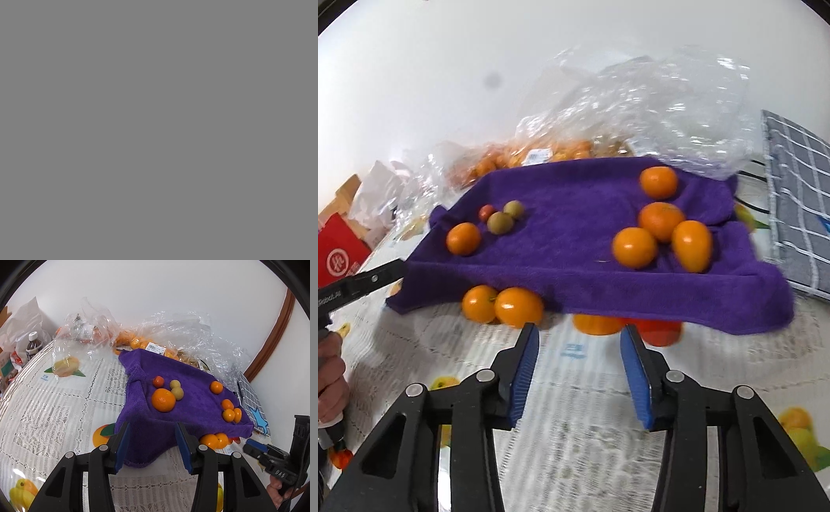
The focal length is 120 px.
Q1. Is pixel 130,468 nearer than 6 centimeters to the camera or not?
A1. Nope.

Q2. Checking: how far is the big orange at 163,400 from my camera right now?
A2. 18.4 centimeters.

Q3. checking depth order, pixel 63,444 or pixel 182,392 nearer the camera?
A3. Pixel 63,444.

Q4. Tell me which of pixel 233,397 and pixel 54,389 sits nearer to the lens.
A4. Pixel 54,389.

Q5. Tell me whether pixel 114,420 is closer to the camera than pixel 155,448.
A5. Nope.

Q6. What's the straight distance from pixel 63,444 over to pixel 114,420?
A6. 7.8 centimeters.

